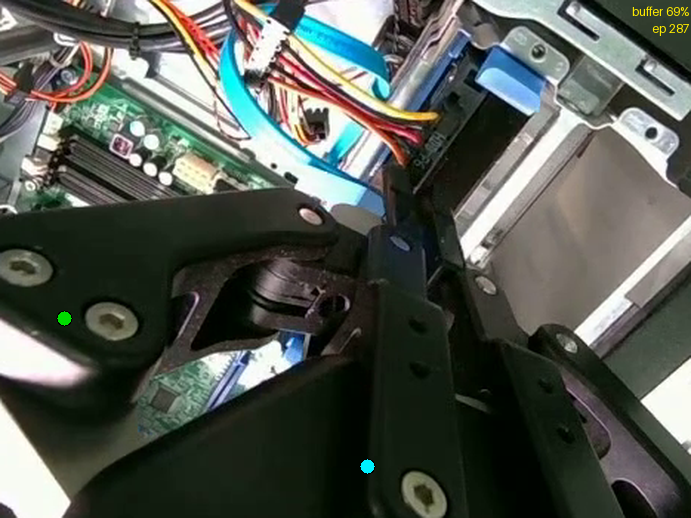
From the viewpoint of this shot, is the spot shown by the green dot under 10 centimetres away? yes
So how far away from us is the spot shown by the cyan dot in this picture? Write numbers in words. seven centimetres
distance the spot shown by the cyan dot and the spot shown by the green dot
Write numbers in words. four centimetres
